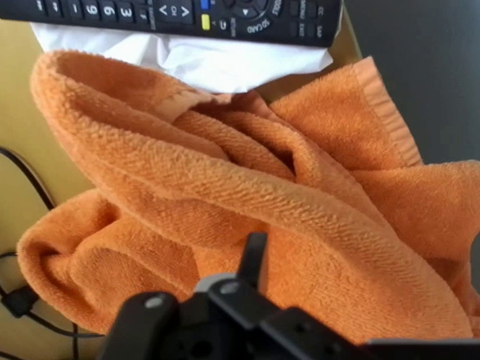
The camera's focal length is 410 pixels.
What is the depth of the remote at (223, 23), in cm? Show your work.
Real size ≈ 17.7 cm
Endpoints: (53, 23), (339, 23)
Apparent size = 339 − 53 = 286 px
Depth = focal length × real size / apparent size = 410 × 17.7 / 286 = 25.4 cm
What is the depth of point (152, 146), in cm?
17.0
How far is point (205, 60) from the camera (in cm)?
25.6
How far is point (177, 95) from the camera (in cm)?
22.2
